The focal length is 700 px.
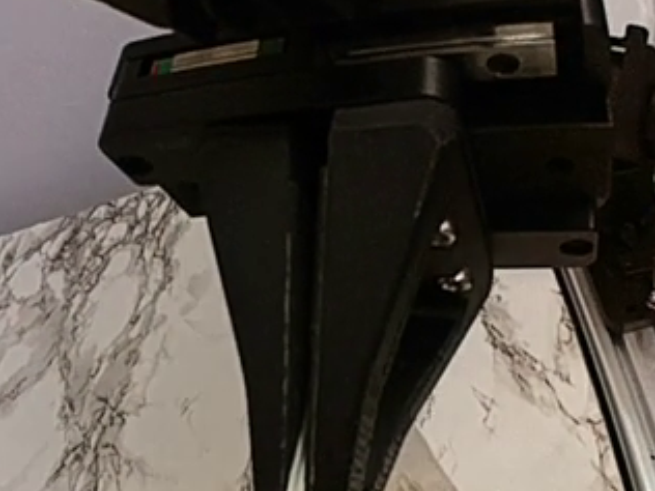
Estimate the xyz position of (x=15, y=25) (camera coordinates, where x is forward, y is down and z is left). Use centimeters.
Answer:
(56.0, -20.1, 27.3)

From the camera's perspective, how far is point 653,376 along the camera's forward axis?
0.382 m

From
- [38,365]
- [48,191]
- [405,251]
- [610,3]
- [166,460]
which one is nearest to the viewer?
[405,251]

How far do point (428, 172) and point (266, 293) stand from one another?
3.3 cm

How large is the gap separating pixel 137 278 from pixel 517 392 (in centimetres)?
32.1

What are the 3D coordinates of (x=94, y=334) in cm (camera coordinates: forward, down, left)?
(53.3, 7.0, 18.6)

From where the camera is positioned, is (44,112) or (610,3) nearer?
(610,3)

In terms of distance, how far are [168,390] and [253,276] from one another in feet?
1.261

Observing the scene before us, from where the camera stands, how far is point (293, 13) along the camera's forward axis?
0.300 ft

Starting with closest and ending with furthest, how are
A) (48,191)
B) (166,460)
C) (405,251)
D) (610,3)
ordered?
(405,251) < (610,3) < (166,460) < (48,191)

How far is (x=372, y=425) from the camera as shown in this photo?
0.380 ft

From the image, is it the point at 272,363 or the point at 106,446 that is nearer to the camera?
the point at 272,363

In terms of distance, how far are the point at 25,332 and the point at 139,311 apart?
0.115 metres

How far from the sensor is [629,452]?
358 mm

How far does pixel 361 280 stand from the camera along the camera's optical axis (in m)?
0.110

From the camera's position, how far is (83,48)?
584 millimetres

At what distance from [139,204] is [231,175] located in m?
0.540

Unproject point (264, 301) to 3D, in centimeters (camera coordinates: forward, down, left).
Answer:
(11.5, 0.9, 1.0)

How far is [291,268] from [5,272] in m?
0.599

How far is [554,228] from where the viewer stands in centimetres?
14.6

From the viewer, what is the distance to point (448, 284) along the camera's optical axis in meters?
0.140

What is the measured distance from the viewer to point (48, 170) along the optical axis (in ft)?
2.204
